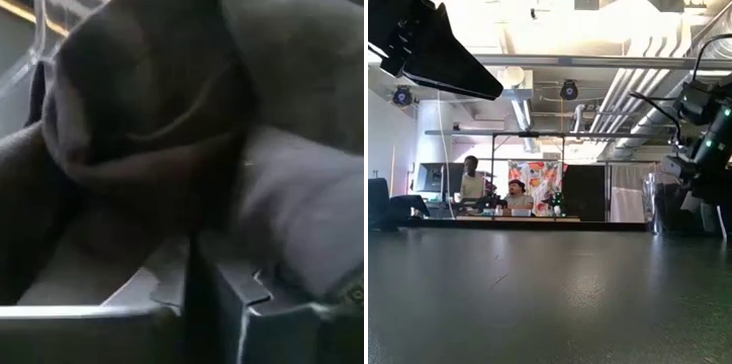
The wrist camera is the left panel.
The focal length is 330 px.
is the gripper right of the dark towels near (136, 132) Yes.
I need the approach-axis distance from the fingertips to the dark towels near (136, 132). About 0.012 meters.
